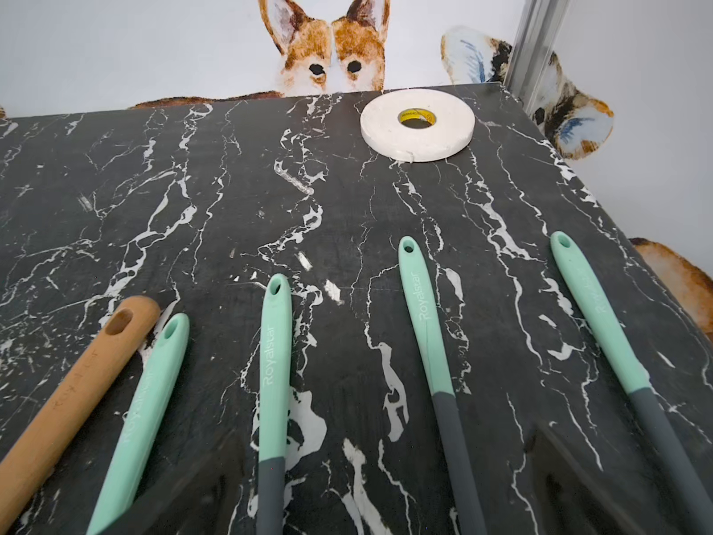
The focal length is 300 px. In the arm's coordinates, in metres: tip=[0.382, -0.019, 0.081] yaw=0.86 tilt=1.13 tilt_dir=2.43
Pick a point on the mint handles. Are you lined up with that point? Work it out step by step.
Mint handles: pixel (274, 334)
Where the gripper would land if lowered vertically: (387, 471)
Error right in the image ≈ -0.066 m
Error up in the image ≈ 0.061 m
Image right, in the arm's axes = (cos(yaw), sin(yaw)) = (cos(0.86), sin(0.86)) = (0.652, 0.758)
Image up, in the arm's axes = (-sin(yaw), cos(yaw)) = (-0.758, 0.652)
Move = error right × image right + error up × image up = -0.066 × (0.652, 0.758) + 0.061 × (-0.758, 0.652) = (-0.089, -0.010) m
Target = tip + move = (0.382, -0.019) + (-0.089, -0.010) = (0.293, -0.029) m
Distance to move = √((-0.089)² + (-0.010)²) = 0.090 m
Lined up (within 0.02 m)? 0.090 ≥ 0.02, so no
